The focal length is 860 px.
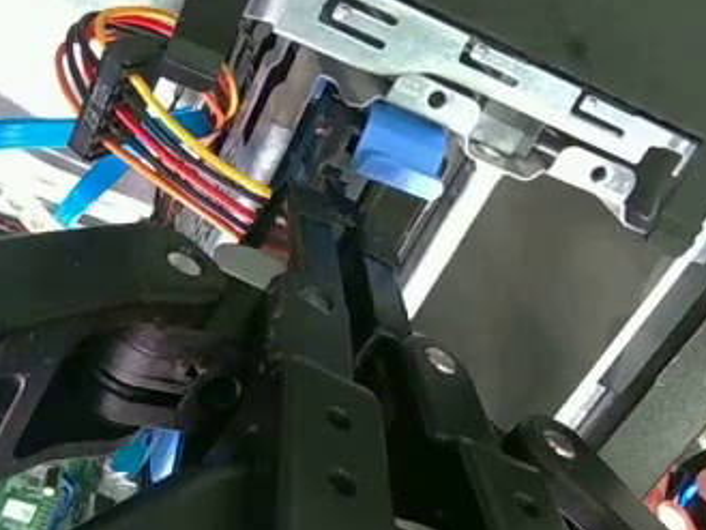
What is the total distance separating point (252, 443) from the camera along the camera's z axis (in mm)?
89

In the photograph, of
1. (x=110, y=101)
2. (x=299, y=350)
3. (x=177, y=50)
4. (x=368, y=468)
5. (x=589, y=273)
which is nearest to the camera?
(x=368, y=468)

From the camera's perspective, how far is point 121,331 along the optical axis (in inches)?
4.01

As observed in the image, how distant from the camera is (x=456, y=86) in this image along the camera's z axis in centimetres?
15.4

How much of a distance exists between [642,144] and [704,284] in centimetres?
3.4

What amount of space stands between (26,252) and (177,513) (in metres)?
0.037

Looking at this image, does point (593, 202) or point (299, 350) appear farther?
point (593, 202)

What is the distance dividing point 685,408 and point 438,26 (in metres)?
0.095

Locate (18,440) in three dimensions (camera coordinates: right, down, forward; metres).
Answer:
(-0.040, 0.021, 0.099)

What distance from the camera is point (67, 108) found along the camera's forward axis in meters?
0.300

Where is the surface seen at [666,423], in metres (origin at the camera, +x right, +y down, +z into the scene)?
(0.064, 0.033, 0.180)

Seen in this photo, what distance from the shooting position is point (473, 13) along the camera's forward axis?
0.436ft

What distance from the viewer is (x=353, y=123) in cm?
16.1

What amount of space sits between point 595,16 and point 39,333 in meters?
0.097

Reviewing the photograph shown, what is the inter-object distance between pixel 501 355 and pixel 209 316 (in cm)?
15.2

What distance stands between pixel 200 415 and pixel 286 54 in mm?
105

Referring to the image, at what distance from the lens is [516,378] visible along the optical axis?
233mm

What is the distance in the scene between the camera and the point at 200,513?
0.256ft

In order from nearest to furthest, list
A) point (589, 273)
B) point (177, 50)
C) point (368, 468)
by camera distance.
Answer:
1. point (368, 468)
2. point (177, 50)
3. point (589, 273)

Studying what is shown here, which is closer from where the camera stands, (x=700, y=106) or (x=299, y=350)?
(x=299, y=350)

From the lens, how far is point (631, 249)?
19.4 cm

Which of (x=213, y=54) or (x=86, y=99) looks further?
(x=86, y=99)

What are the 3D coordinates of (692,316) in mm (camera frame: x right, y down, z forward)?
(65, 10, 171)
